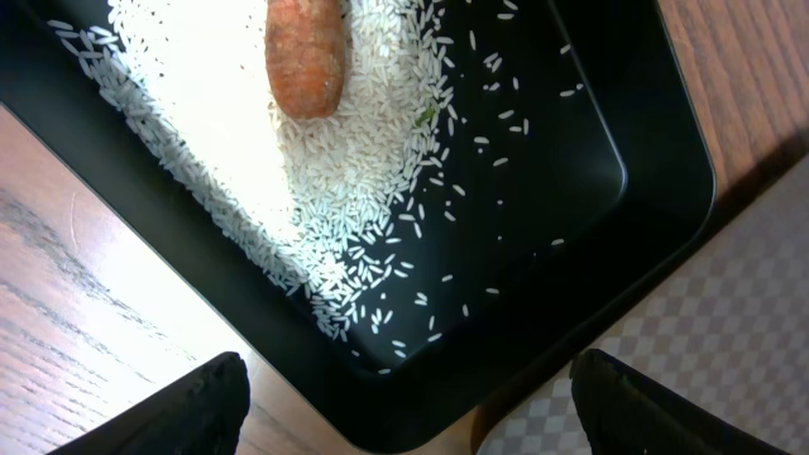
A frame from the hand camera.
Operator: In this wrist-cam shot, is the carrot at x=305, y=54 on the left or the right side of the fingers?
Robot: Left for the carrot at x=305, y=54.
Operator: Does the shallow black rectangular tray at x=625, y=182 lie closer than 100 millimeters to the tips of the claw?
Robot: No
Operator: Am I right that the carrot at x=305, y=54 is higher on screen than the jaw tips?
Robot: Yes.
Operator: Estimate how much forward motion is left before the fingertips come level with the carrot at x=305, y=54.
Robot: 71 millimeters from the fingertips.
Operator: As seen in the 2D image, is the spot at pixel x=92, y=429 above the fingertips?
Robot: No.
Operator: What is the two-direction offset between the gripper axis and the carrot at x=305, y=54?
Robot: Move the gripper 32 millimeters to the left and 64 millimeters up.
